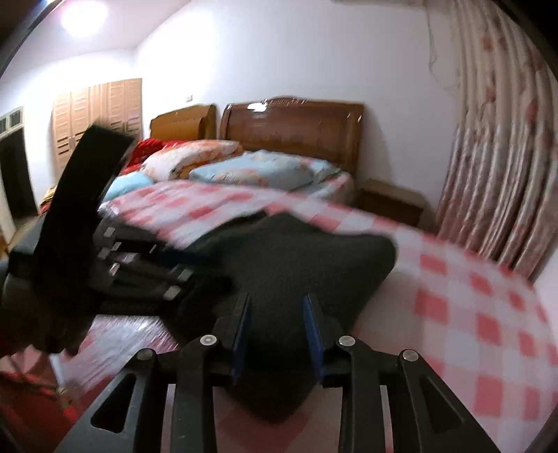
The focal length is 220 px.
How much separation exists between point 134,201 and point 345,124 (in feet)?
5.02

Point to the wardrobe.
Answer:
[99,118]

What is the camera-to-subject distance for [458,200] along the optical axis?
854 mm

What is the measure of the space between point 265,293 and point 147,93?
448.5 cm

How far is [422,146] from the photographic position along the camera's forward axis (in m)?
1.20

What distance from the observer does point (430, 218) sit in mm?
1407

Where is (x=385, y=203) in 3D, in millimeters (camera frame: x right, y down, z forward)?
(710, -262, 1295)

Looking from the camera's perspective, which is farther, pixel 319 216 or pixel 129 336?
pixel 319 216

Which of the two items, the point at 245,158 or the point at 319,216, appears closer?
the point at 319,216

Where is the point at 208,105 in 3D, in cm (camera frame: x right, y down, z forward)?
(-84.6, -165.8, 209.0)

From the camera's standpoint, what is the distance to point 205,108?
206.1 centimetres

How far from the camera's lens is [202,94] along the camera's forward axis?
2.07 meters

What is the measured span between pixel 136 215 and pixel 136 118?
4.12 meters

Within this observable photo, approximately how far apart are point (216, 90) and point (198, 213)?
7.658 ft

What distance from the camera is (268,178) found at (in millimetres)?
990

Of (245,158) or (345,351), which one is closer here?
(345,351)

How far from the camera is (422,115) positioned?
1.08 meters

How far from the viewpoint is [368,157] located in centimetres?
152.0
